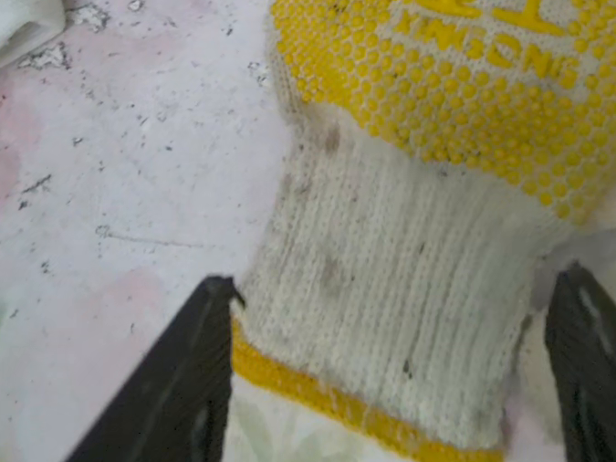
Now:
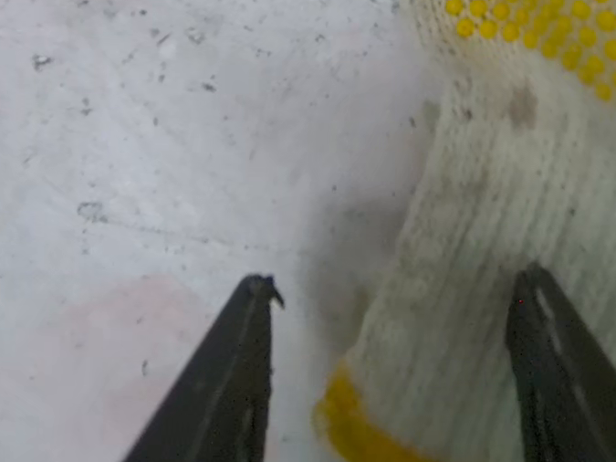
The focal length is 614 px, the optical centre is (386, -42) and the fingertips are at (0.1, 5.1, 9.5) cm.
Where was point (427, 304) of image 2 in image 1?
[278, 266]
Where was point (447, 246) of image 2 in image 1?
[289, 230]
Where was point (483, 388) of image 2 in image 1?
[308, 316]
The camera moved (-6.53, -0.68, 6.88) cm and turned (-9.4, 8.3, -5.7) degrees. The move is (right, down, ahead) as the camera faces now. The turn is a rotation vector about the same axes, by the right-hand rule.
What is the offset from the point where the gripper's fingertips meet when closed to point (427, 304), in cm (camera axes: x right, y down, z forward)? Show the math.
In image 1: (278, 266)
Lens distortion: small
Corrected for the turn = (278, 266) rotated by (9.4, -8.3, 5.7) degrees = (169, 142)
Shift in x = 169 - 427 = -258 px
Pixels from centre = 169 - 386 = -217 px
Depth = (focal length × move right - pixels from centre × move ahead) / shift = (614 × (-6.53) - (-217) × 6.88) / (-258) = (-4009.42 - (-1492.96)) / (-258) = -2516.46 / (-258) = 9.8 cm
Right of the camera ≈ 0.7 cm
Down from the camera ≈ 5.1 cm
From the fingertips = (right, down, depth) - fingertips = (0.7, 5.1, 9.8) - (0.1, 5.1, 9.5) = (0.6, 0.0, 0.3) cm
Between the fingers? yes
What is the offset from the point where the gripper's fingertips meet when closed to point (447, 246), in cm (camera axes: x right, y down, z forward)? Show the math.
In image 1: (289, 230)
Lens distortion: small
Corrected for the turn = (289, 230) rotated by (9.4, -8.3, 5.7) degrees = (182, 109)
Shift in x = 182 - 447 = -265 px
Pixels from centre = 182 - 386 = -204 px
Depth = (focal length × move right - pixels from centre × move ahead) / shift = (614 × (-6.53) - (-204) × 6.88) / (-265) = (-4009.42 - (-1403.52)) / (-265) = -2605.9 / (-265) = 9.8 cm
Right of the camera ≈ 1.0 cm
Down from the camera ≈ 4.3 cm
From the fingertips = (right, down, depth) - fingertips = (1.0, 4.3, 9.8) - (0.1, 5.1, 9.5) = (0.9, -0.8, 0.3) cm
Between the fingers? maybe
